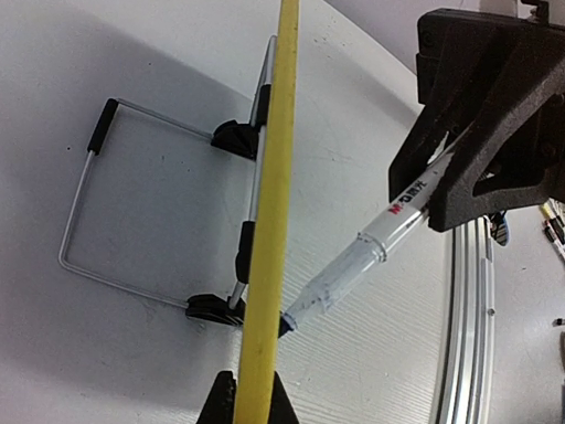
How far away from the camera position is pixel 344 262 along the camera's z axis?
8.9 cm

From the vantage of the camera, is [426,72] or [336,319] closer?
[426,72]

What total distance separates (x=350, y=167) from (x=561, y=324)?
601mm

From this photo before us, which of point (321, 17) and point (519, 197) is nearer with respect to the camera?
point (519, 197)

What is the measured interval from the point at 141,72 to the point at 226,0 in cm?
20.6

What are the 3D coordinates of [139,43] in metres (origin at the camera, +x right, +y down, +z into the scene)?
(-0.145, -0.173, 0.340)

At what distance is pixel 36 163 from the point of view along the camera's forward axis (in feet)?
0.787

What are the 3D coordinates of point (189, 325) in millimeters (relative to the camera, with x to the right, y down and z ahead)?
(-67, 83, 260)

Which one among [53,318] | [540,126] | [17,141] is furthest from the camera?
[17,141]

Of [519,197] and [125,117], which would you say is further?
[125,117]

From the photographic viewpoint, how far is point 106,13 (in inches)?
13.08

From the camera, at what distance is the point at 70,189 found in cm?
24.8

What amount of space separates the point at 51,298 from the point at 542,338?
72.2 cm

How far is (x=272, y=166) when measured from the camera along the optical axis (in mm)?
77

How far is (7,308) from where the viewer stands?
0.632ft

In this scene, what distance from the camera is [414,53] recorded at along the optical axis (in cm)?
66.6

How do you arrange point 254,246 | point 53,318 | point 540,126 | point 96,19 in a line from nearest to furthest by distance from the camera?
point 254,246
point 540,126
point 53,318
point 96,19

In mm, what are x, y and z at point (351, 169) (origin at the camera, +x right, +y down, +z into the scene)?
(80, -49, 431)

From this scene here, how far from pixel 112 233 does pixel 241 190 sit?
0.402 feet

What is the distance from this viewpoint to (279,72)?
89 millimetres

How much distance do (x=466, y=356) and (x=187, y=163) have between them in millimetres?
383

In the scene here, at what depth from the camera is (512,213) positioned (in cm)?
64.3

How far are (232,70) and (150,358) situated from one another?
30.5 cm
